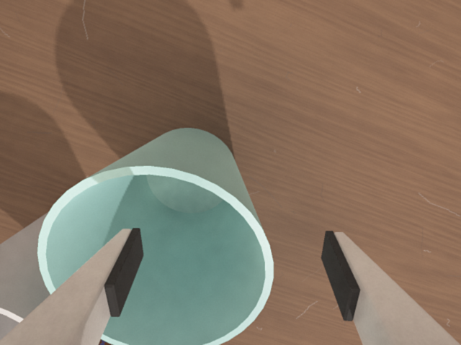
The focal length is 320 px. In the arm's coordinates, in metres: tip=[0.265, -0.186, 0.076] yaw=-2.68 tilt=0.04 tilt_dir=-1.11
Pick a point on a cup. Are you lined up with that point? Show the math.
Cup: pixel (181, 236)
Where the gripper would land: (233, 188)
Offset right in the image ≈ -0.031 m
Offset up in the image ≈ -0.056 m
Image right, in the arm's axes = (cos(yaw), sin(yaw)) = (cos(-2.68), sin(-2.68)) = (-0.895, -0.445)
Image up, in the arm's axes = (-sin(yaw), cos(yaw)) = (0.445, -0.895)
Move = offset right * image right + offset up * image up = -0.031 * (-0.895, -0.445) + (-0.056) * (0.445, -0.895) = (0.003, 0.064) m
New position = tip + move = (0.265, -0.186) + (0.003, 0.064) = (0.268, -0.122) m
Distance to move = sqrt(0.003^2 + 0.064^2) = 0.064 m
Lined up (within 0.02 m)? 0.064 >= 0.02, so no
